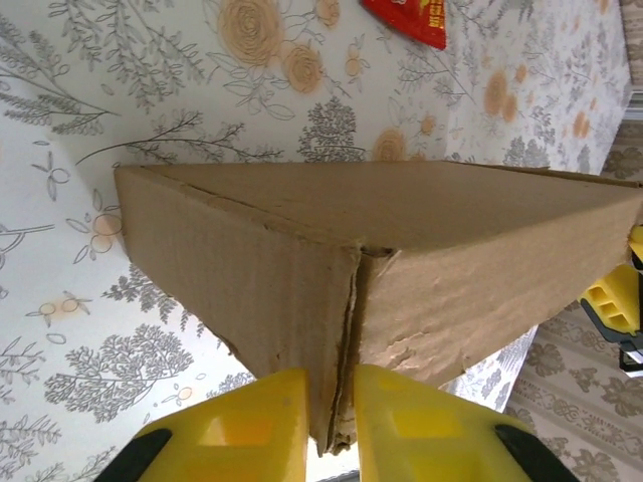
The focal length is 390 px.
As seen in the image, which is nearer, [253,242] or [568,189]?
[253,242]

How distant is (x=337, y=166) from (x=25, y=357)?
0.194m

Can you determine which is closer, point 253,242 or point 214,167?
point 253,242

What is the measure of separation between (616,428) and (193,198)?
843 mm

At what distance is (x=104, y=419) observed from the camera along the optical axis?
218 mm

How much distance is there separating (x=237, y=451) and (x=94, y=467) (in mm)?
224

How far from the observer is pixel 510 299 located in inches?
5.61

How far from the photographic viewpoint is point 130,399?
0.225 metres

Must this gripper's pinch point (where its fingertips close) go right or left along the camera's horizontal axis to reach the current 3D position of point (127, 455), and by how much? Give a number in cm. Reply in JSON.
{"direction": "left", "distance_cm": 3.1}

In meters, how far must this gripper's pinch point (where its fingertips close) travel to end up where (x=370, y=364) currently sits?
0.010

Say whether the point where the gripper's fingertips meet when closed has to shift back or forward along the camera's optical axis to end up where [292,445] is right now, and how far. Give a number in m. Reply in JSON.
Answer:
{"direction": "back", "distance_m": 0.029}

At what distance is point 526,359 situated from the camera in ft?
2.604

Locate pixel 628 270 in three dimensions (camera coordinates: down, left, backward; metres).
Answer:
(0.022, -0.230, -0.293)

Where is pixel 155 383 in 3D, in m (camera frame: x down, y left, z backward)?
(0.085, 0.102, -0.233)

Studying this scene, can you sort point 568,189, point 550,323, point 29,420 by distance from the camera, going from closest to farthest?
point 29,420, point 568,189, point 550,323

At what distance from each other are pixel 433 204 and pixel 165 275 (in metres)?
0.115

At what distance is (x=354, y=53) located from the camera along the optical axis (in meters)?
0.264

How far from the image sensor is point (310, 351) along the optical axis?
0.098m

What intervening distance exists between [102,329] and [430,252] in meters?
0.184

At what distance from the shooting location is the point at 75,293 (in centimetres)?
19.0

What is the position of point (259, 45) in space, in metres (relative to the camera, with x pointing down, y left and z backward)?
(-0.110, 0.036, -0.218)

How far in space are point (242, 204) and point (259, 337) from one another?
4.1 centimetres

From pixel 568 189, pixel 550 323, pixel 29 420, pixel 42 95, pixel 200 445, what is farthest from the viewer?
pixel 550 323

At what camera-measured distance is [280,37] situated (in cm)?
22.5

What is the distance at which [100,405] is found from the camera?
0.214 metres

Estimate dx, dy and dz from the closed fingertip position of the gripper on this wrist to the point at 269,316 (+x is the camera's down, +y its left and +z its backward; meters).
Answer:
(-0.013, 0.017, -0.016)

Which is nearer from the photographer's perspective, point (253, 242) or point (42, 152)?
point (253, 242)
